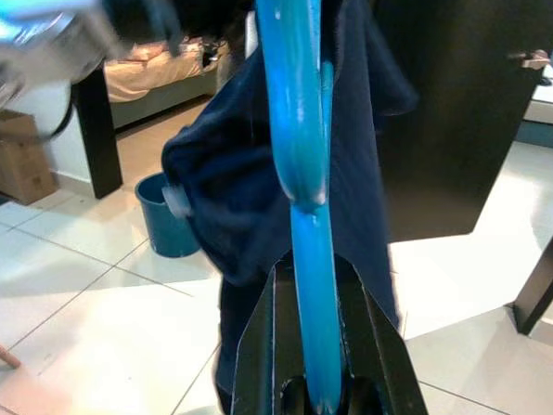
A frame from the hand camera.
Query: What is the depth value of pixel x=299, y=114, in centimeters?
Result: 6.0 cm.
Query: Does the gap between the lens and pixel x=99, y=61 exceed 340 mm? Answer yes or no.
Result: No.
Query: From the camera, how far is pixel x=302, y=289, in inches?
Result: 2.6 in.
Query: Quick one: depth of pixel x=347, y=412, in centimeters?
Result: 6.6 cm.
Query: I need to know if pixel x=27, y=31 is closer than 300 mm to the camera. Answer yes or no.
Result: Yes.
